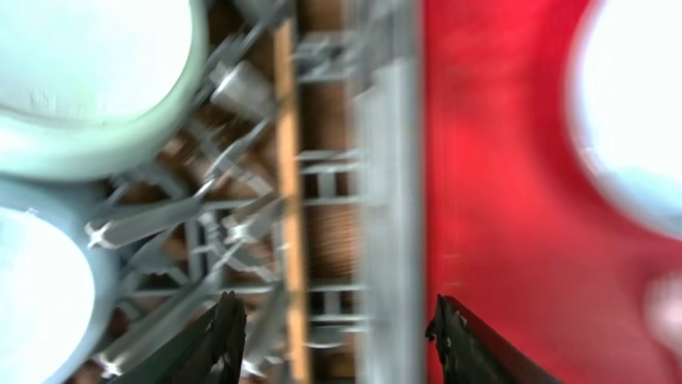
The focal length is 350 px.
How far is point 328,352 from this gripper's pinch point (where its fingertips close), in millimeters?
147

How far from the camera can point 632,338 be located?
22.2 centimetres

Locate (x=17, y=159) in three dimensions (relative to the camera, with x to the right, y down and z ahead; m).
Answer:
(-0.110, -0.011, 0.116)

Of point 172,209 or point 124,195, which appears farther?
point 124,195

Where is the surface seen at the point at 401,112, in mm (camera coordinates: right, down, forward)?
(19, -26, 112)

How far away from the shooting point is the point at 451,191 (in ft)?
0.70

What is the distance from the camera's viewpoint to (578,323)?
0.22 meters

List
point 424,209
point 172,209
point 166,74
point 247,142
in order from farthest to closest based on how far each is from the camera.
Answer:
point 424,209
point 247,142
point 172,209
point 166,74

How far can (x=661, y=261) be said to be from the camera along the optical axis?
0.22 meters

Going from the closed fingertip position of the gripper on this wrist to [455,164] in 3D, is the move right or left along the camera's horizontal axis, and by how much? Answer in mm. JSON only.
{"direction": "right", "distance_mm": 70}

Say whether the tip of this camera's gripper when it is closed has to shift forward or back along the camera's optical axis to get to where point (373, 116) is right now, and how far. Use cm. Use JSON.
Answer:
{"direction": "forward", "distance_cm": 5.2}

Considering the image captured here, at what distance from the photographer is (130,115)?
12.5cm

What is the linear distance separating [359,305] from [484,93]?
0.15 metres

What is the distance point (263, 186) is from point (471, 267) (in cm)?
13.8

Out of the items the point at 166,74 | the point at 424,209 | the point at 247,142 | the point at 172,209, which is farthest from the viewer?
the point at 424,209

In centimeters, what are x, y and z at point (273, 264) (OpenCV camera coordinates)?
(-4.1, 4.3, 20.7)

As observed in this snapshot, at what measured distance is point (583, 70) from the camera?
202 millimetres

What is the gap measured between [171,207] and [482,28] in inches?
7.86

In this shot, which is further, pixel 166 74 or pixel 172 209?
pixel 172 209

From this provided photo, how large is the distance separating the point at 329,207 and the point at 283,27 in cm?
10.5

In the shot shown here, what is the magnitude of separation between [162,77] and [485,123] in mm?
173

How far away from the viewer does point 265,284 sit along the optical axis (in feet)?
0.68

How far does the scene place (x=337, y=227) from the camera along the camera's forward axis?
217 mm

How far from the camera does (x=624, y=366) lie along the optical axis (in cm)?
22.4

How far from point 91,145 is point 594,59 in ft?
0.85

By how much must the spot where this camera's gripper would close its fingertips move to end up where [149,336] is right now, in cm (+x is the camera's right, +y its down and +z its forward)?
(-8.3, 2.9, 5.5)

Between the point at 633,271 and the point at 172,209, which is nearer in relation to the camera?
the point at 172,209
